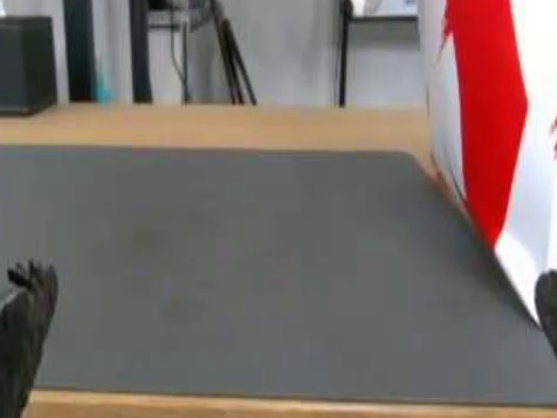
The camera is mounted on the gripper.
1. What distance separates the point at 245,18 from the camera? (in meters) Number only.
2.98
2. Tell me the distance from the viewpoint to the point at 73,191. (in meters) Number only.
0.50
3. Between the point at 73,191 and the point at 303,337, what's the distance? (in meters) Number only.
0.28
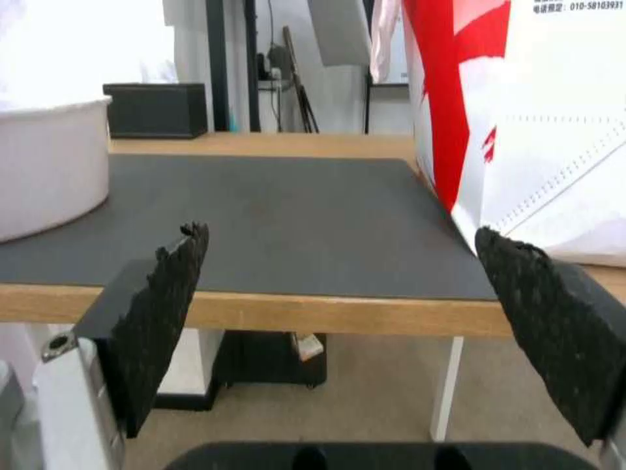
4. What distance separates the point at 518,369 from the camera? (in meters) Number only.
1.30
5. Tell me the distance from the viewpoint to the point at 573,90. (in meters) Number only.
0.25
6. Between the point at 302,96 and the point at 71,67, what's the distance? (in meters) Number only.
2.04
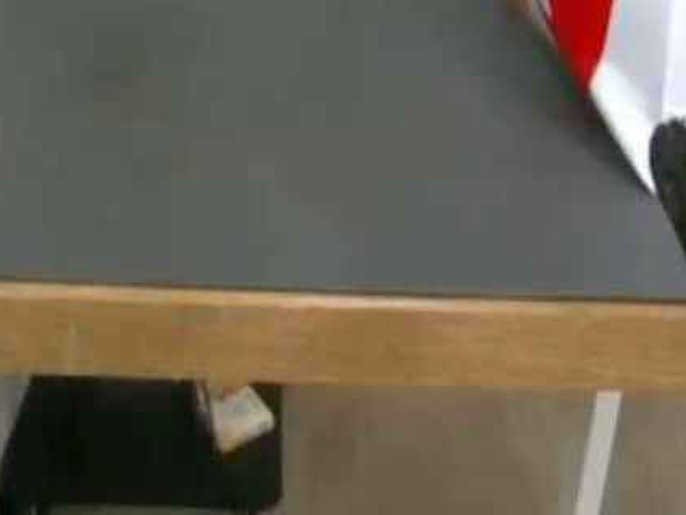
7. What distance separates the point at 601,233 from the camera? (in meters) Number only.
0.31
8. Tell me the distance from the viewpoint to the point at 607,305. (in meters) Number only.
0.28
9. Between the point at 472,39 and the point at 18,423, what's the distance? (in meters) Number only.
1.03
